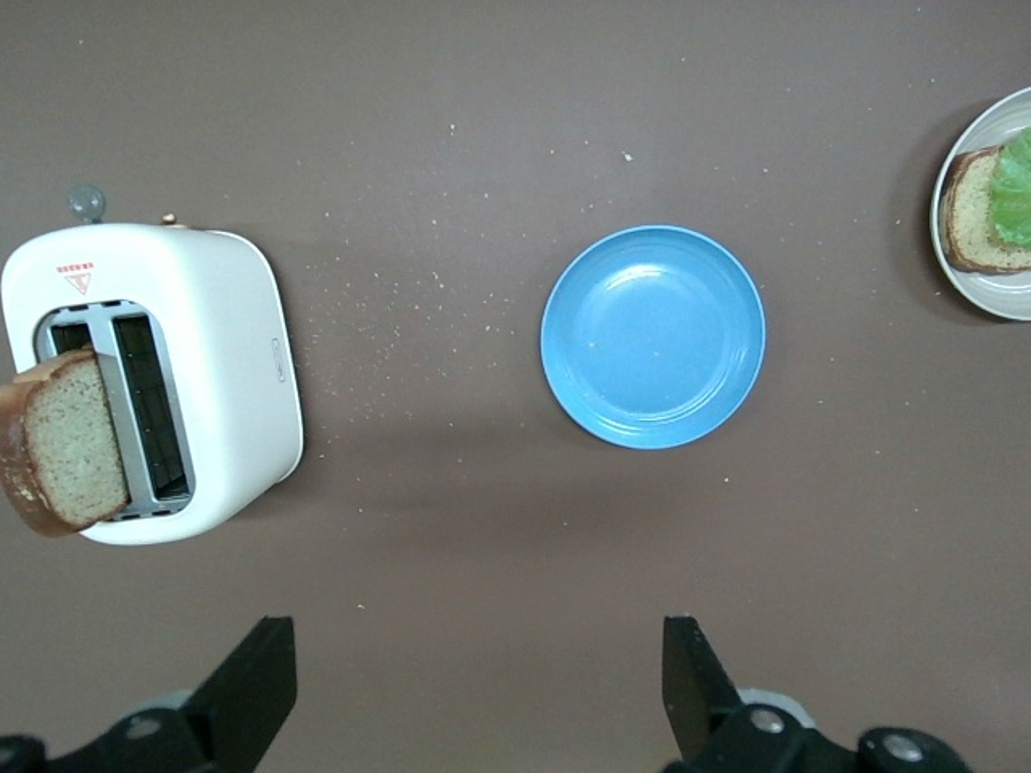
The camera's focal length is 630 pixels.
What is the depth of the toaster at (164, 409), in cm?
42.3
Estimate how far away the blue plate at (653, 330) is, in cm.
55.9
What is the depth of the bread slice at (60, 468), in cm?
38.5
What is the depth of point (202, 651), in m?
0.63
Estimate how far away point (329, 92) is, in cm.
53.5
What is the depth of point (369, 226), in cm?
55.5
